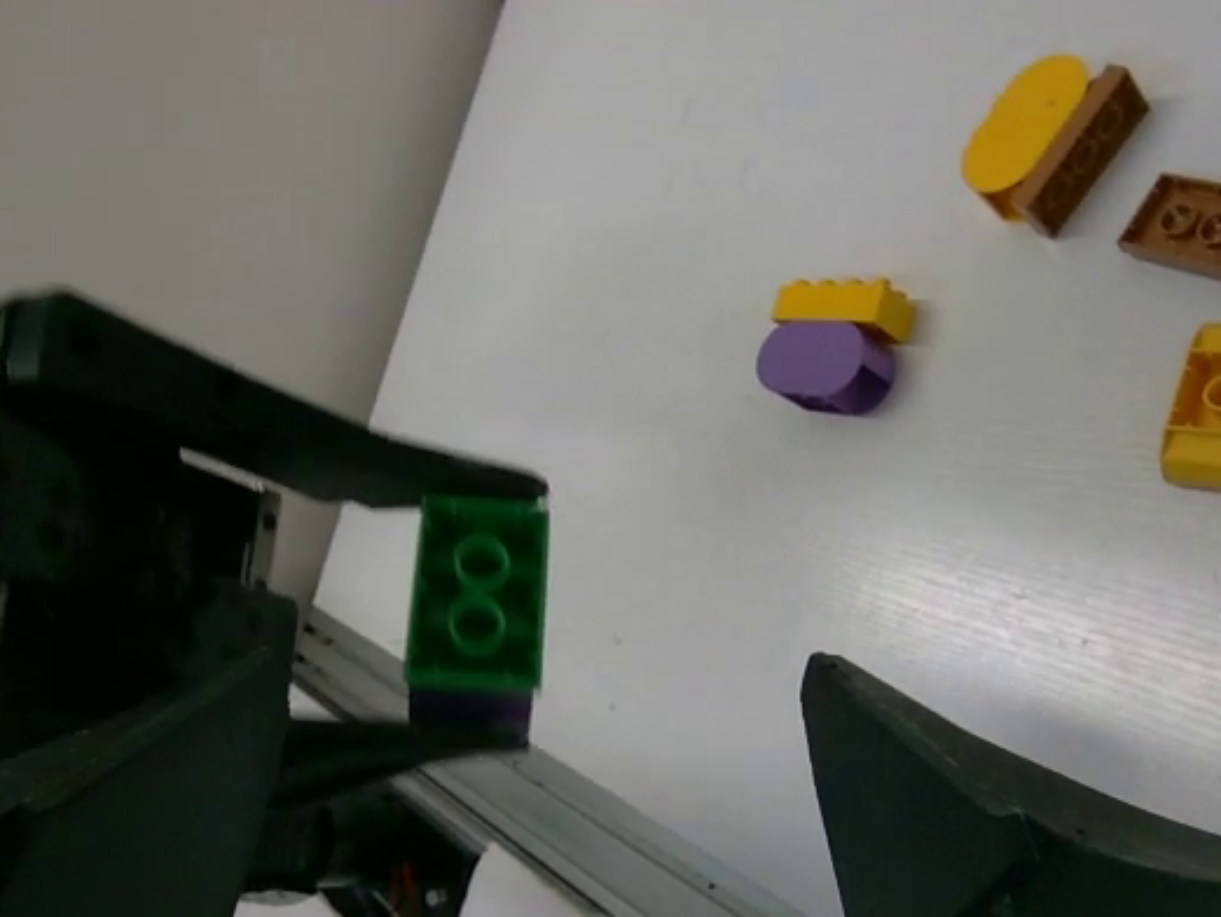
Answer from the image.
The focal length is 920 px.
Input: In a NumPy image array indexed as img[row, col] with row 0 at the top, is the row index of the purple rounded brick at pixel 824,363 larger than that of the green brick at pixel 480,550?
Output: no
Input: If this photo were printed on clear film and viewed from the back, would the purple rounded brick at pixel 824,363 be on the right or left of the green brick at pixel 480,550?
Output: left
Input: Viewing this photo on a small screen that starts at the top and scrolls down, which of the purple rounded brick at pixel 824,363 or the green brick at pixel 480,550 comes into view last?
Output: the green brick
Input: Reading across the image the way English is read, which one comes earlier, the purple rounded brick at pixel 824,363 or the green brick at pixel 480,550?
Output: the green brick
